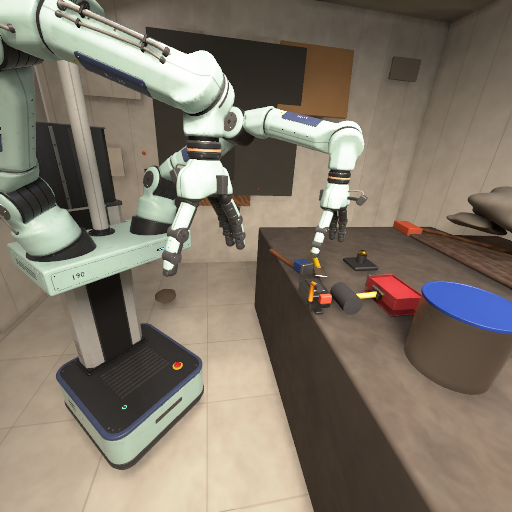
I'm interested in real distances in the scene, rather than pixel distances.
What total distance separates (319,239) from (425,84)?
118.10 inches

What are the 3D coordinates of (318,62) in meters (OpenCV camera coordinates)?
(0.579, -1.792, 2.313)

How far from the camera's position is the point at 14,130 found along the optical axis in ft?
1.662

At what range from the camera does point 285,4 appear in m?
2.118

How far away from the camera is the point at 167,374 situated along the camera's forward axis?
3.887 ft

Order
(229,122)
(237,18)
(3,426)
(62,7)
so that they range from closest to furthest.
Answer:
(62,7) < (229,122) < (3,426) < (237,18)

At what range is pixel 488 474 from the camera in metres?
0.474

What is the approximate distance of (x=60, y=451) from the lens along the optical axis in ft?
3.602

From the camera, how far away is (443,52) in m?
2.468

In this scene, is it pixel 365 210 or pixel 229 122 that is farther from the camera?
pixel 365 210

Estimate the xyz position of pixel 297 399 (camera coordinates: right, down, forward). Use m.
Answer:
(0.183, 0.632, 1.100)

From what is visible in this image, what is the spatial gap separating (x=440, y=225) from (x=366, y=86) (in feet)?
5.188

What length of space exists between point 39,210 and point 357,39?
2917 mm

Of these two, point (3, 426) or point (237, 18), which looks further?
point (237, 18)

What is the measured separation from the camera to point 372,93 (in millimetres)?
2517

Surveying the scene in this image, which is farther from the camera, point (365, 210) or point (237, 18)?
point (365, 210)

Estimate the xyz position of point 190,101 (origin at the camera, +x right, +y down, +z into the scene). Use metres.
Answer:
(-0.097, -0.229, 0.370)

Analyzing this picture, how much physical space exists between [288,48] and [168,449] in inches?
116.93

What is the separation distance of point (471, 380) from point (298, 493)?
0.839m

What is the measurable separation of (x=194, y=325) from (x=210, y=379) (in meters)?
0.516

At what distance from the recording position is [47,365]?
150.6 centimetres

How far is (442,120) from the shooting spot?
249.6 centimetres

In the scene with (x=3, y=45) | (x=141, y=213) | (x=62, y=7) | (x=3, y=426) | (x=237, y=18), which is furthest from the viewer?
(x=237, y=18)
